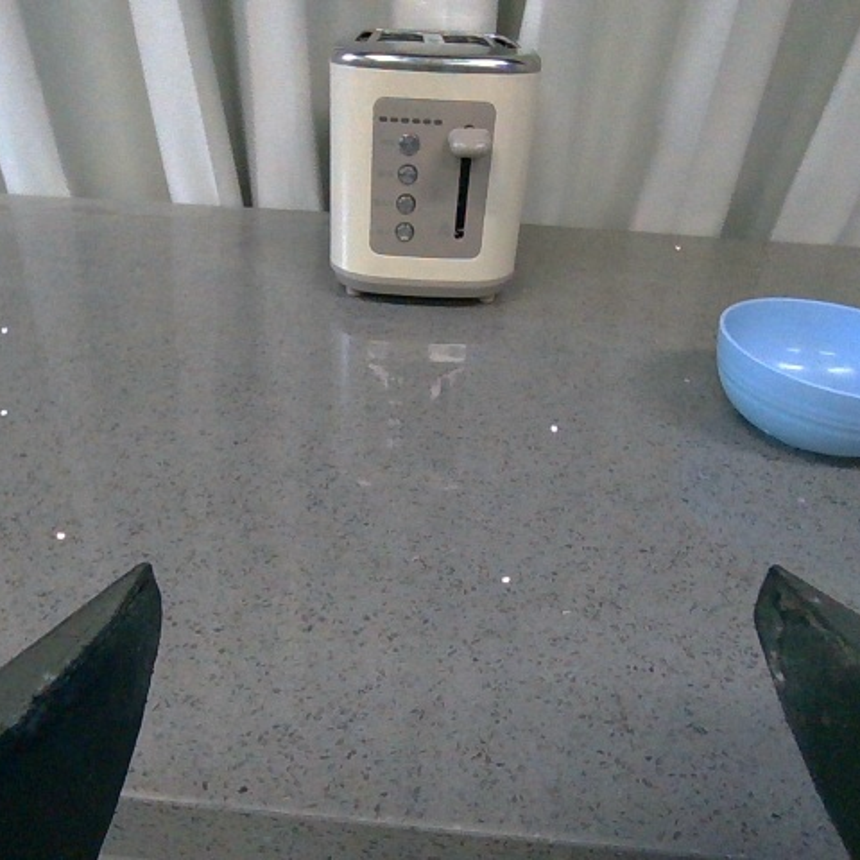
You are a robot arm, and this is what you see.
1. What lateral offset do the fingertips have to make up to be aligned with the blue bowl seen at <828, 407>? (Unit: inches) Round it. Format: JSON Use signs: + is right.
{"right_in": 9}
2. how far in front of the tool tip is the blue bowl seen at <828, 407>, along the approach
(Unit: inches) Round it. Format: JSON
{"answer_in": 10}
